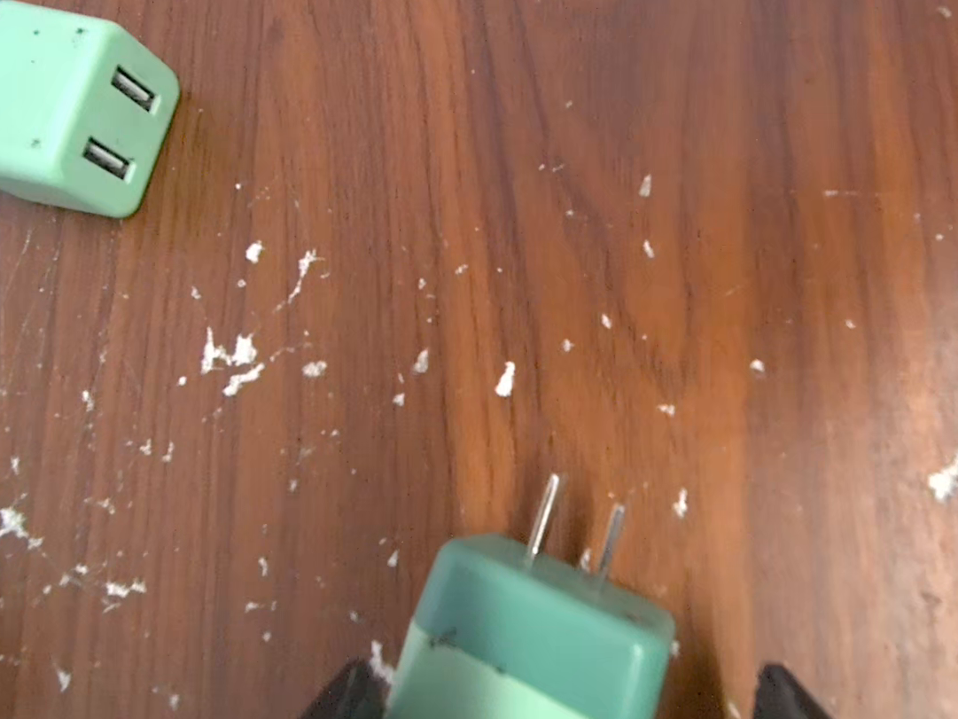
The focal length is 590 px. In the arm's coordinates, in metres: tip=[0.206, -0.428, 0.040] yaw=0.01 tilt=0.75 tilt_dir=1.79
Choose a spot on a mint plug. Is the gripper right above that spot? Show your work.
Mint plug: pixel (525, 681)
Where the gripper would land: (557, 676)
Error right in the picture ≈ -0.005 m
Error up in the picture ≈ 0.000 m
Picture right, in the arm's axes = (cos(yaw), sin(yaw)) = (cos(0.01), sin(0.01)) = (1.000, 0.010)
Picture up, in the arm's axes = (-sin(yaw), cos(yaw)) = (-0.010, 1.000)
Move = error right * picture right + error up * picture up = -0.005 * (1.000, 0.010) + 0.000 * (-0.010, 1.000) = (-0.005, 0.000) m
New position = tip + move = (0.206, -0.428) + (-0.005, 0.000) = (0.201, -0.428) m
Length of the move = sqrt((-0.005)^2 + 0.000^2) = 0.005 m
Lined up (within 0.02 m)? 0.005 < 0.02, so yes
